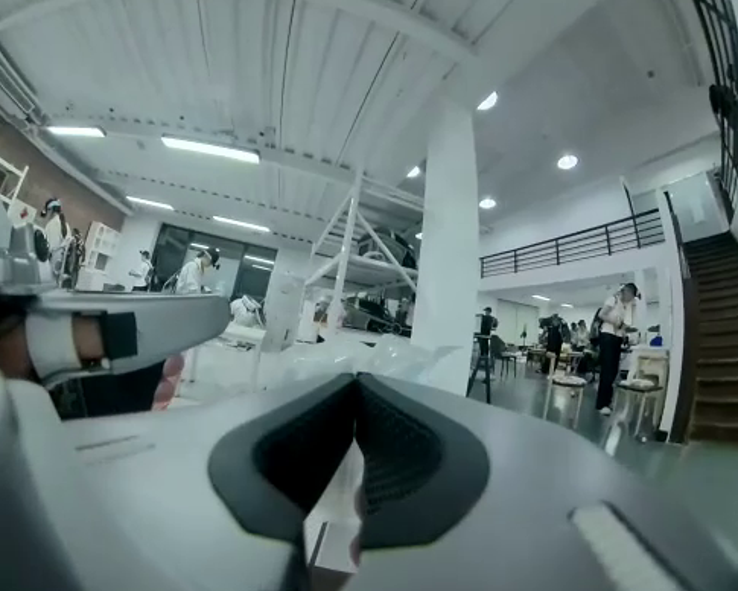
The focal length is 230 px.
Which one is farther, camera-wise: pixel (311, 75) or pixel (218, 361)? Answer: pixel (218, 361)
Which one is less deep in the scene, pixel (200, 262) or pixel (254, 250)? Answer: pixel (200, 262)
Ranking pixel (414, 125) and pixel (472, 79) by distance from the camera, which comes out farther? Answer: pixel (414, 125)
I need to know if pixel (292, 125) is closer than 4 m to the camera. Yes or no? Answer: yes
